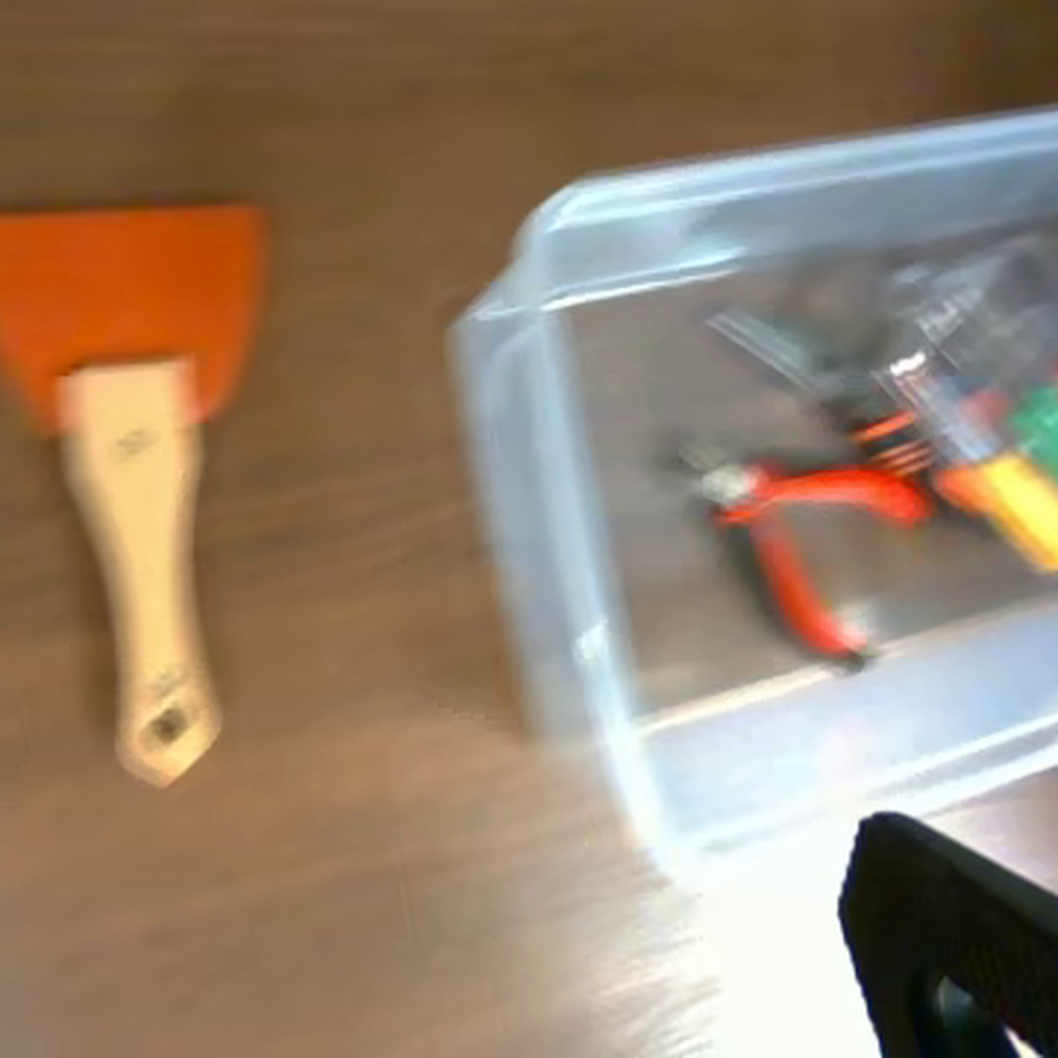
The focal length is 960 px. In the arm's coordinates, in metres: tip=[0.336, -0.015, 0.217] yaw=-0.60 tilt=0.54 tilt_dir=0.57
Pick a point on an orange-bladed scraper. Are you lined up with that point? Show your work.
Orange-bladed scraper: pixel (107, 292)
Going straight down, the gripper lands at: (238, 656)
Gap right in the picture ≈ -0.044 m
Gap up in the picture ≈ 0.116 m
Picture right, in the arm's axes = (cos(yaw), sin(yaw)) = (cos(-0.60), sin(-0.60)) = (0.825, -0.565)
Picture up, in the arm's axes = (-sin(yaw), cos(yaw)) = (0.565, 0.825)
Move = gap right * picture right + gap up * picture up = -0.044 * (0.825, -0.565) + 0.116 * (0.565, 0.825) = (0.029, 0.121) m
Goal = tip + move = (0.336, -0.015) + (0.029, 0.121) = (0.365, 0.106) m
Length of the move = sqrt(0.029^2 + 0.121^2) = 0.124 m
Lined up (within 0.02 m)? 0.124 >= 0.02, so no
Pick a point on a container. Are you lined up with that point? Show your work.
Container: pixel (1033, 671)
Going straight down, the gripper lands at: (238, 656)
Gap right in the picture ≈ 0.297 m
Gap up in the picture ≈ -0.007 m
Picture right, in the arm's axes = (cos(yaw), sin(yaw)) = (cos(-0.60), sin(-0.60)) = (0.825, -0.565)
Picture up, in the arm's axes = (-sin(yaw), cos(yaw)) = (0.565, 0.825)
Move = gap right * picture right + gap up * picture up = 0.297 * (0.825, -0.565) + (-0.007) * (0.565, 0.825) = (0.241, -0.174) m
Goal = tip + move = (0.336, -0.015) + (0.241, -0.174) = (0.577, -0.189) m
Length of the move = sqrt(0.241^2 + (-0.174)^2) = 0.297 m
Lined up (within 0.02 m)? 0.297 >= 0.02, so no
